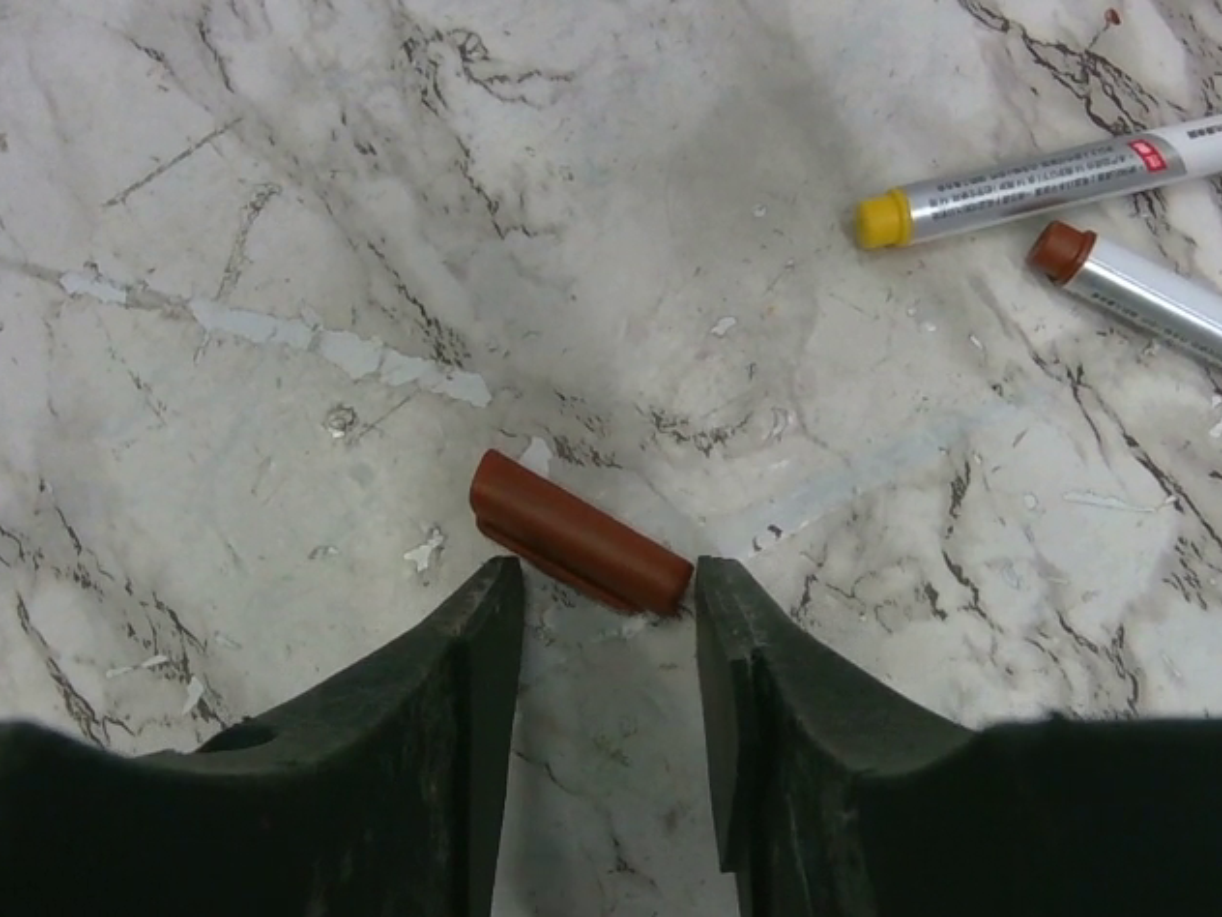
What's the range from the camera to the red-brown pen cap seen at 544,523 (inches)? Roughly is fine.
Depth: 6 in.
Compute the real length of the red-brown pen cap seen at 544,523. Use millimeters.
Approximately 42 mm.
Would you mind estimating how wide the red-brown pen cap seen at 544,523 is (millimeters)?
Something like 15 mm.
